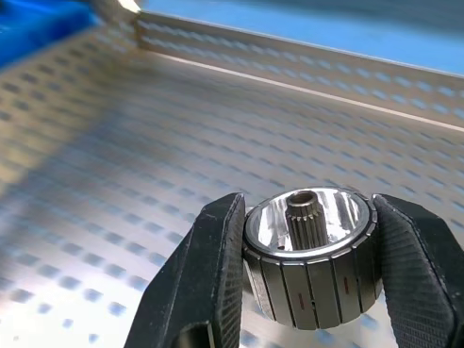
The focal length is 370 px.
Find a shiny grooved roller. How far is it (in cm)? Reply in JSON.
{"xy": [312, 266], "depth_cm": 7.9}
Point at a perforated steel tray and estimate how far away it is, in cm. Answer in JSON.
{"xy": [103, 141], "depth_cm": 25.7}
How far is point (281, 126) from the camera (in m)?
0.27
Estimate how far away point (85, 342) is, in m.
0.16
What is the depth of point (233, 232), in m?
0.08
